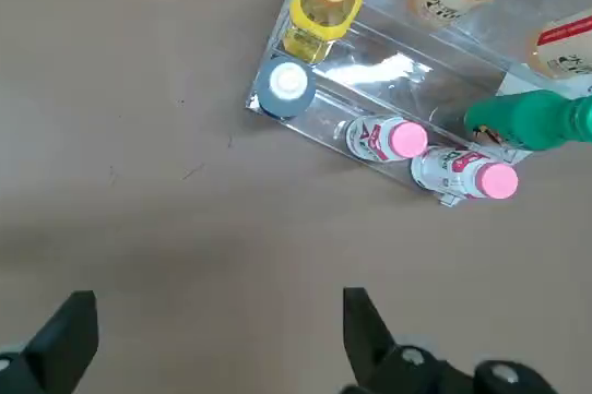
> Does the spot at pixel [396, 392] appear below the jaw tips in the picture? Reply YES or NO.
YES
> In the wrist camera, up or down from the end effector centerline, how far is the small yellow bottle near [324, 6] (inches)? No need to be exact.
6 up
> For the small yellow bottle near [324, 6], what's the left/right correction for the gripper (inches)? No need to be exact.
3 to the right
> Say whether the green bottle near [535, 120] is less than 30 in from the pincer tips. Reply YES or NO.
YES
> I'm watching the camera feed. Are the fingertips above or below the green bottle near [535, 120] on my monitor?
below
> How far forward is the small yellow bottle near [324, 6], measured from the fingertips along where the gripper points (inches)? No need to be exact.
9
